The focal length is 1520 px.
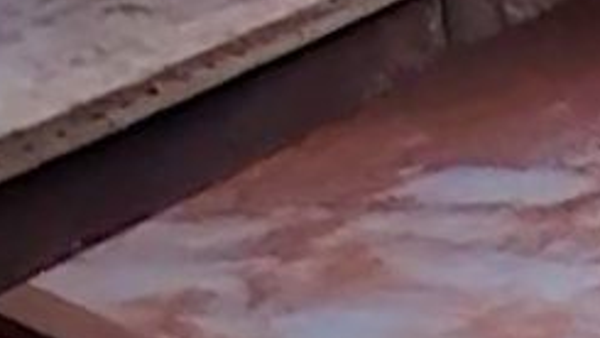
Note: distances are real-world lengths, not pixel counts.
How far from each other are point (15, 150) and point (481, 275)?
1407 millimetres

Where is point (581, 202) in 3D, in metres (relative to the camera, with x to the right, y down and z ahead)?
(0.368, 0.043, 1.987)

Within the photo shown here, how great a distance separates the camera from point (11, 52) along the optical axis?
1.907 ft

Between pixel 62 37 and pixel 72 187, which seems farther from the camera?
pixel 62 37

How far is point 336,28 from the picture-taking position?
60.5cm

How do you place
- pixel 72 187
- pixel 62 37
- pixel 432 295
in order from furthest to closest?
pixel 432 295, pixel 62 37, pixel 72 187

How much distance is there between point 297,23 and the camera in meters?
0.589

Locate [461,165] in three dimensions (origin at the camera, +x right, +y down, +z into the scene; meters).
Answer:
(0.223, -0.005, 2.098)

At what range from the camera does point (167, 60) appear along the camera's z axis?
55.7cm

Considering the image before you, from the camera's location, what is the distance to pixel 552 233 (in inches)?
76.50

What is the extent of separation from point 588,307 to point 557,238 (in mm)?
176

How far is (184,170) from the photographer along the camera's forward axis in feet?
1.878

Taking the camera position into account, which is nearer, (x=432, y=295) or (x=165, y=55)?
(x=165, y=55)

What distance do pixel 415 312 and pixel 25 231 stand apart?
4.263 feet

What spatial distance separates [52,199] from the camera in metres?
0.530

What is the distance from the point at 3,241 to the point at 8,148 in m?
0.033

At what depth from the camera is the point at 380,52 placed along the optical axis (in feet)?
2.070

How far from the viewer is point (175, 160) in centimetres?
56.5

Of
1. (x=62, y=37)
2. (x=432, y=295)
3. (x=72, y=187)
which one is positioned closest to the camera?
(x=72, y=187)

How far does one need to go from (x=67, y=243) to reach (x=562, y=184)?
5.091 ft

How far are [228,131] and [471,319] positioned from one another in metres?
1.224

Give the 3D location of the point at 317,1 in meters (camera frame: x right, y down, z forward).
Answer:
(0.007, -0.066, 0.598)
